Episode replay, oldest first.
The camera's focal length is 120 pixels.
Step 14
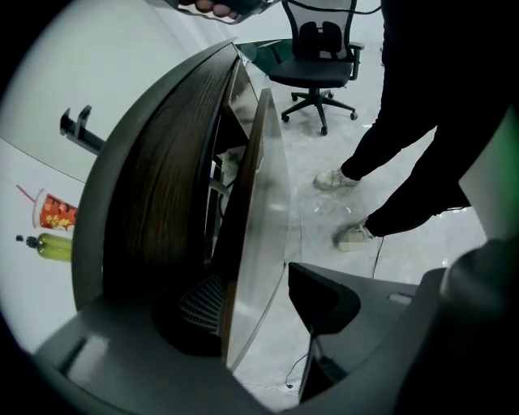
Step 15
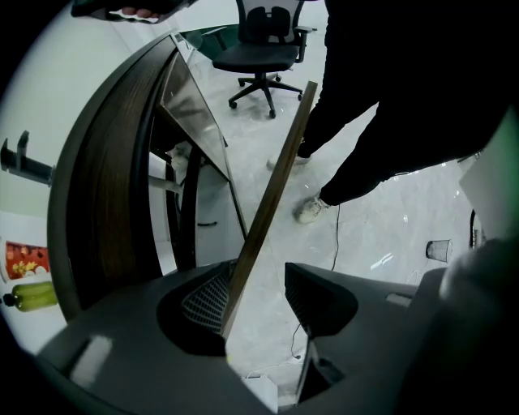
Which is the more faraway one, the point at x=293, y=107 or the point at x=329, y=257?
the point at x=293, y=107
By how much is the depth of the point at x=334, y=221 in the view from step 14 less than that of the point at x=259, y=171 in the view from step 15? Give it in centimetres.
15.0 centimetres
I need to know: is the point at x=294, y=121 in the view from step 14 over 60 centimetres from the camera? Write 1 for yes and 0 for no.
1
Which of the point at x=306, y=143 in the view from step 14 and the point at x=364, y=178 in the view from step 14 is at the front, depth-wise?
the point at x=364, y=178 in the view from step 14
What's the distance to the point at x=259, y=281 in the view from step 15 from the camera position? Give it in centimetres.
68.3 centimetres
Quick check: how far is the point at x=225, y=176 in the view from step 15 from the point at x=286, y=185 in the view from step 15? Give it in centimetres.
41.1 centimetres
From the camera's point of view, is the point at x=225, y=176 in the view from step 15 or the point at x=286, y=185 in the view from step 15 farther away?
the point at x=286, y=185 in the view from step 15
